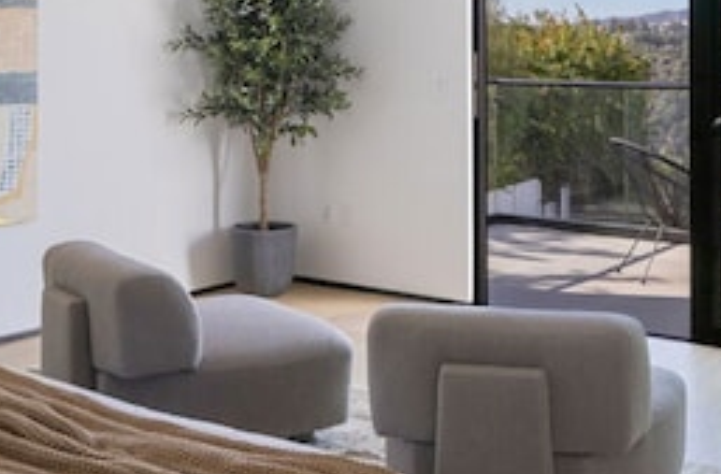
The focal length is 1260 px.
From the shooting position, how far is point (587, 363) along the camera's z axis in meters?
3.18

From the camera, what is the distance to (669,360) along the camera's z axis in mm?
5607

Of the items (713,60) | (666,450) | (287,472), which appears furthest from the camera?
(713,60)

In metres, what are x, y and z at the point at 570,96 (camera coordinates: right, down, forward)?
(1.07, -0.71, 6.31)

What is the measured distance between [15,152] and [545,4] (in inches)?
106

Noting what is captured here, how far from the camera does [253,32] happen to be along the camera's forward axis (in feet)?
21.9

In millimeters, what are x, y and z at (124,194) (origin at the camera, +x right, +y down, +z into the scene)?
(-1222, -228, 6688)

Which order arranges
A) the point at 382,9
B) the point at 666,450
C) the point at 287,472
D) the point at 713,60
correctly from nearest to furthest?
the point at 287,472, the point at 666,450, the point at 713,60, the point at 382,9

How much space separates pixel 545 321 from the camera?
3279 mm

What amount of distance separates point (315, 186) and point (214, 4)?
4.04 feet

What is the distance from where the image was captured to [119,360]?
4.06m

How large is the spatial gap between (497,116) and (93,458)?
13.5 feet

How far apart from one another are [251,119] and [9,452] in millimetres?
4048

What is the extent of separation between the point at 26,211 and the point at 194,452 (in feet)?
11.8

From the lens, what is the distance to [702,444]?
4.43 metres

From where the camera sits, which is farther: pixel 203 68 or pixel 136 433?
pixel 203 68

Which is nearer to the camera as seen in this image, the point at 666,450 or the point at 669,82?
the point at 666,450

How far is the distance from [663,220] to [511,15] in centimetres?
134

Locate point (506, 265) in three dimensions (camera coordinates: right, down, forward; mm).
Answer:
(775, 145, 6674)

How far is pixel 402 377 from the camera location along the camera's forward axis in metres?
3.36

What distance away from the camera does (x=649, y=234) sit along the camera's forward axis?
6.10 meters

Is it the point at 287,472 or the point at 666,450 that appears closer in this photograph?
the point at 287,472

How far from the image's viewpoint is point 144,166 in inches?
267
